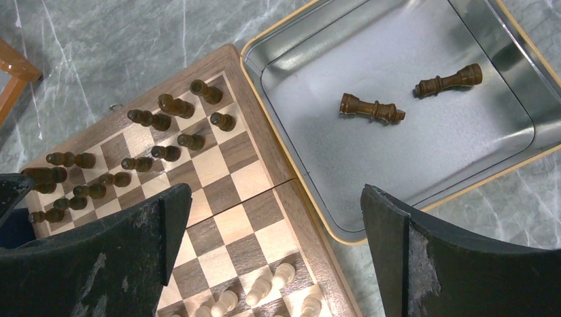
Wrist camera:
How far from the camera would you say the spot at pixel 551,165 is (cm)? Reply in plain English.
I'd estimate 23.0 centimeters.
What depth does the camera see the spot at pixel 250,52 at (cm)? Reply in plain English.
That's 24.6 centimeters.
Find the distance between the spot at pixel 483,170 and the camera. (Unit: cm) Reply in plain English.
Depth: 24.0 centimeters.
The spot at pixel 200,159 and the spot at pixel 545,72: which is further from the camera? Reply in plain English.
It would be the spot at pixel 200,159.
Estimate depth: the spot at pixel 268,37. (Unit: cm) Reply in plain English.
Close to 24.6 centimeters.
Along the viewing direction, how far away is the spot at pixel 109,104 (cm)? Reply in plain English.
Close to 34.3 centimeters.
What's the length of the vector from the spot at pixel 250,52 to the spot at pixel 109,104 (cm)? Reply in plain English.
About 20.0 centimeters.
